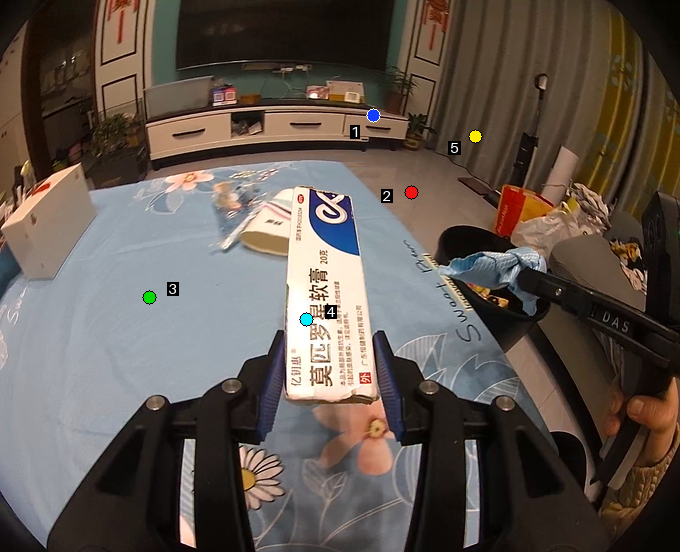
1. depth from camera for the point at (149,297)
25 centimeters
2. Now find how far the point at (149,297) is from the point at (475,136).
263 centimeters
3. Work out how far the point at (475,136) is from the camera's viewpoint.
191 centimeters
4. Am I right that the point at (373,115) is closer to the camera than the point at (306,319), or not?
no
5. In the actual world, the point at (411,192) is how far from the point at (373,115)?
82 centimeters
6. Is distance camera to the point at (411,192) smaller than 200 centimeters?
yes
